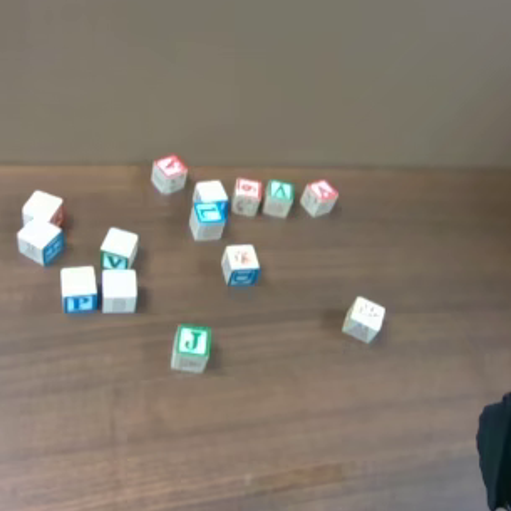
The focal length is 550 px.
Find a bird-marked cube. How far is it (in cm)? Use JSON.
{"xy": [191, 345], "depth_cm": 47.8}
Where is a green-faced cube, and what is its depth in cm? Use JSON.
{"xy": [280, 190], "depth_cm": 63.5}
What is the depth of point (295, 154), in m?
0.710
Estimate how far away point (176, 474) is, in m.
0.433
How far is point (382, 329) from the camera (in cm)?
57.2
